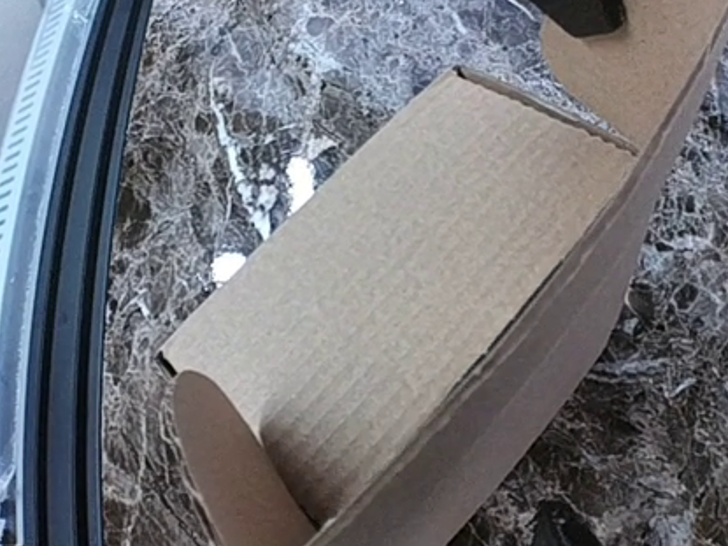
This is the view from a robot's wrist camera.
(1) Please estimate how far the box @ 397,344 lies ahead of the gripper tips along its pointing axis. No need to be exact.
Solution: 3cm.
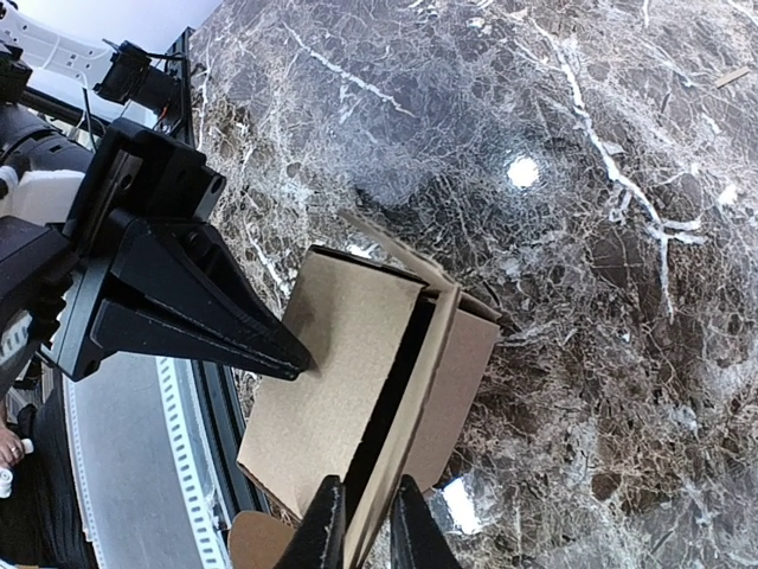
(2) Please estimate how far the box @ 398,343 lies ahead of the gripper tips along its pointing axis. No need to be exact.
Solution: 5cm.
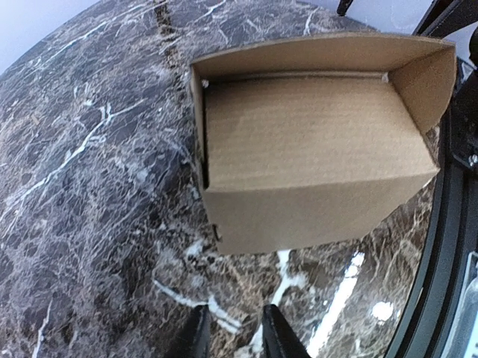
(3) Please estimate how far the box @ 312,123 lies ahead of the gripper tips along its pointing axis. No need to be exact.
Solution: 4cm.
